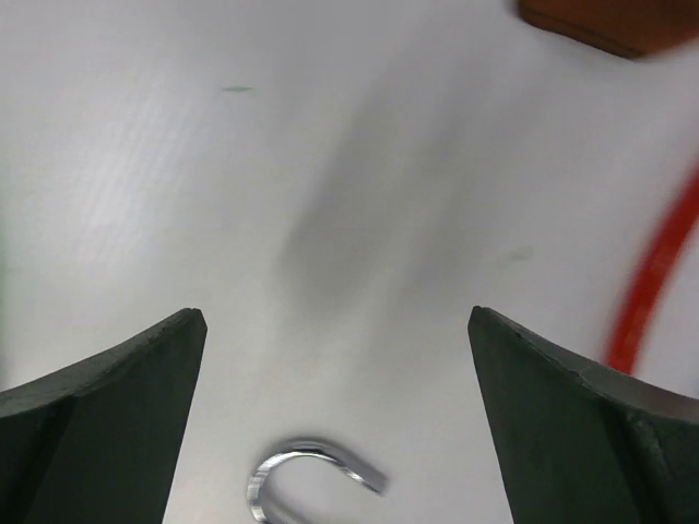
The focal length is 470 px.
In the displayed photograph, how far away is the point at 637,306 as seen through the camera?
0.728 ft

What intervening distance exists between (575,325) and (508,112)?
0.104m

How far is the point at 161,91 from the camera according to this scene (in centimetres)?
18.2

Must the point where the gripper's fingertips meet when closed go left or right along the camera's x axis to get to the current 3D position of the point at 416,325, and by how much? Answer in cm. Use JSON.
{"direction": "right", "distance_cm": 3.5}

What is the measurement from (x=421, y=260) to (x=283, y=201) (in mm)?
65

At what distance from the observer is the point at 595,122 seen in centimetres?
19.6

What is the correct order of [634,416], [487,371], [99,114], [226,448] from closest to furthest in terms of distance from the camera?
[634,416] → [487,371] → [99,114] → [226,448]

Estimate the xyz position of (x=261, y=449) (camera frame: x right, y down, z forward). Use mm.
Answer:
(-43, 93, 232)

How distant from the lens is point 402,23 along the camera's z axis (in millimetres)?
181

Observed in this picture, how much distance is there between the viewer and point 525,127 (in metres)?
0.195

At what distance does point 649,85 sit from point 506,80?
6.0 cm

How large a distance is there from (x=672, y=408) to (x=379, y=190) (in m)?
0.142

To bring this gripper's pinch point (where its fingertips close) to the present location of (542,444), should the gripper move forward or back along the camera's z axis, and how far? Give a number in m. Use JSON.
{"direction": "back", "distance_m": 0.051}

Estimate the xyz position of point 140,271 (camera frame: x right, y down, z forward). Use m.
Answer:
(-0.091, 0.004, 0.202)

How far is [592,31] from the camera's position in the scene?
0.180 meters

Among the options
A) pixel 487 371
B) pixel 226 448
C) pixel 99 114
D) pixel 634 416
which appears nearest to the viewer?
pixel 634 416

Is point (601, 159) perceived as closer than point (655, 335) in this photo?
Yes

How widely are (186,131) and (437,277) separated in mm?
122

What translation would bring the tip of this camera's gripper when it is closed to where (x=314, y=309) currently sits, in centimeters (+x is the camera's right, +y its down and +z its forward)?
(-1.2, 0.4, 6.3)

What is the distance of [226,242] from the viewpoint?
7.92 inches

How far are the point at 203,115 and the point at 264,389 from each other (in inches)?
4.93

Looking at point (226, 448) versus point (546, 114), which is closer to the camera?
point (546, 114)

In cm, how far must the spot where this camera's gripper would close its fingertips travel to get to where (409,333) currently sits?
7.8

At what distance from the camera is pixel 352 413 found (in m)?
0.229

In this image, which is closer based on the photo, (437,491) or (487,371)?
(487,371)

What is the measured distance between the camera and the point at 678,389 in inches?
9.32

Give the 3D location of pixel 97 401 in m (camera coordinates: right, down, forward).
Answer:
(-0.046, 0.025, 0.085)
